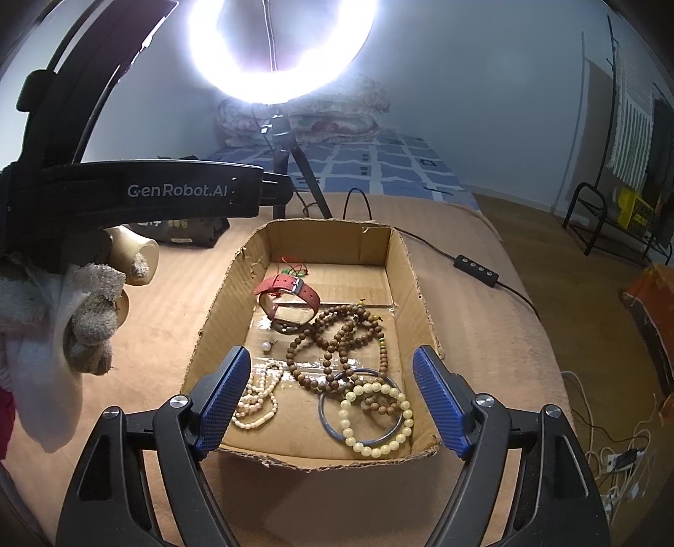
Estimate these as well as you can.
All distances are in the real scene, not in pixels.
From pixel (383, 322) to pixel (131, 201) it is 25cm.
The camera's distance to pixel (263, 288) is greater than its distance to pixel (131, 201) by 18cm.
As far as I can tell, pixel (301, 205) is 48cm from the camera.
